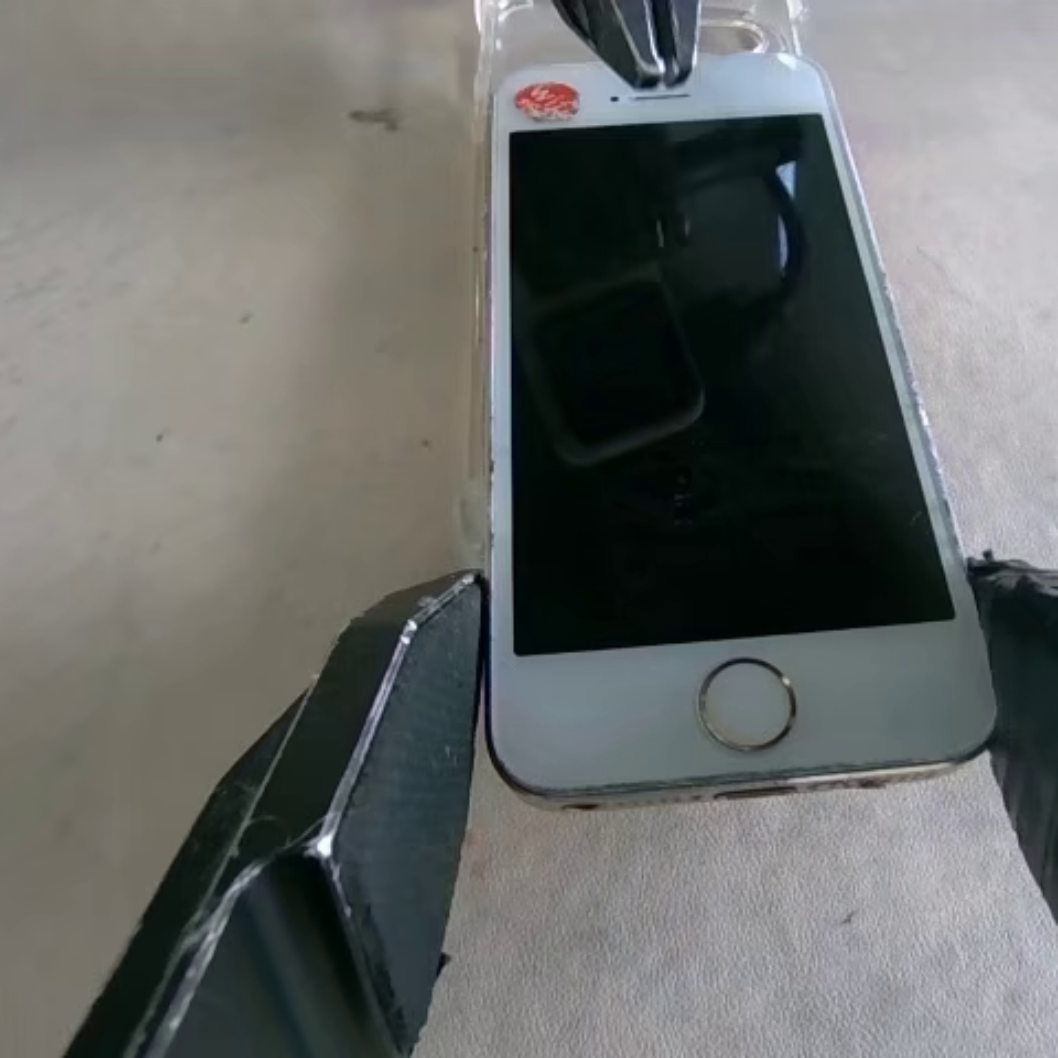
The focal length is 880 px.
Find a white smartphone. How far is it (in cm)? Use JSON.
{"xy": [732, 611], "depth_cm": 9.8}
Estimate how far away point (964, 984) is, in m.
0.10
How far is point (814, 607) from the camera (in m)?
0.10
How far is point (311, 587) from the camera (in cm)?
11.5
